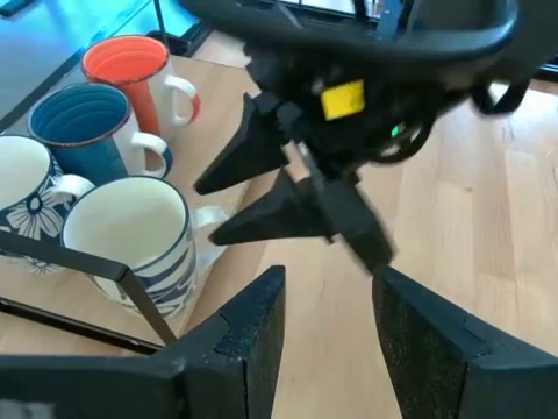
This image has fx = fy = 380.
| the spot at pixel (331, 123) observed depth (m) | 0.214 |
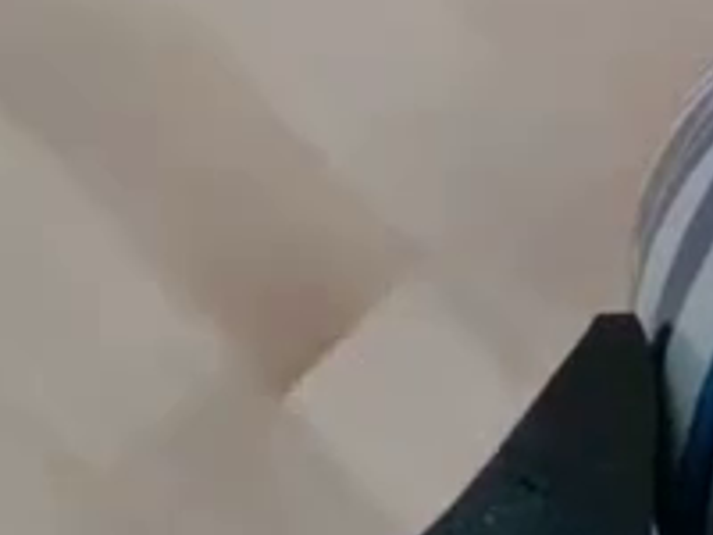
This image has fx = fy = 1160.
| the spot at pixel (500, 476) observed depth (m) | 0.074 |
